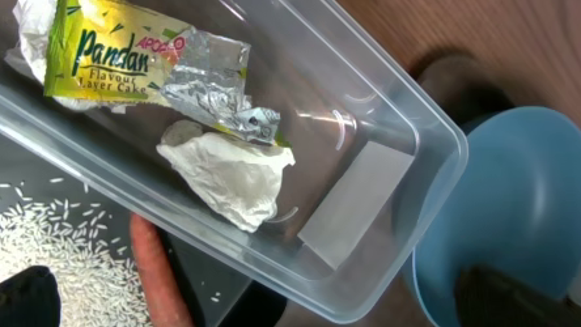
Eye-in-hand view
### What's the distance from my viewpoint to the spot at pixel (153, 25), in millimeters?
Seen from the camera, the spot at pixel (153, 25) lies at a depth of 223 mm.

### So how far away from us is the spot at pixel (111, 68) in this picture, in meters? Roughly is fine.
The spot at pixel (111, 68) appears at a camera distance of 0.22 m.

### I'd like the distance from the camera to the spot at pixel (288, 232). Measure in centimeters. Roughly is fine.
The camera is separated from the spot at pixel (288, 232) by 33 cm.

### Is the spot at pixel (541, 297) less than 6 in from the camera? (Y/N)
Y.

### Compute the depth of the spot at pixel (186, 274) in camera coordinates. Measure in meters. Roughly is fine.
Measured from the camera, the spot at pixel (186, 274) is 0.31 m away.

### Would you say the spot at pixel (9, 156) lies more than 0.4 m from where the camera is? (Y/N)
N.

